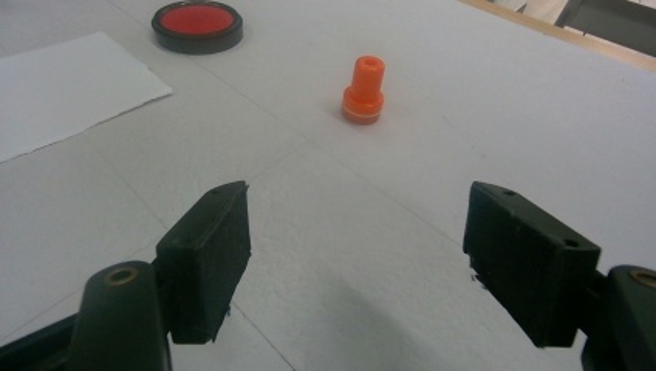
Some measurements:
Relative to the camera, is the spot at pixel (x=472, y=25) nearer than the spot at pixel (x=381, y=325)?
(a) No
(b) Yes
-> (a)
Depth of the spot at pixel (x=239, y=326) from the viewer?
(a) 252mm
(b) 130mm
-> (b)
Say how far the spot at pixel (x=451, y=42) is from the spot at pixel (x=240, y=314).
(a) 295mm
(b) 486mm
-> (a)
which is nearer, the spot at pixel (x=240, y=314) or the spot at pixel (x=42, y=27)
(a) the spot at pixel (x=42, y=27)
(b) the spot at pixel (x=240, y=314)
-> (b)
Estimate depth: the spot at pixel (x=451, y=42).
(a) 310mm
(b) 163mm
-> (a)
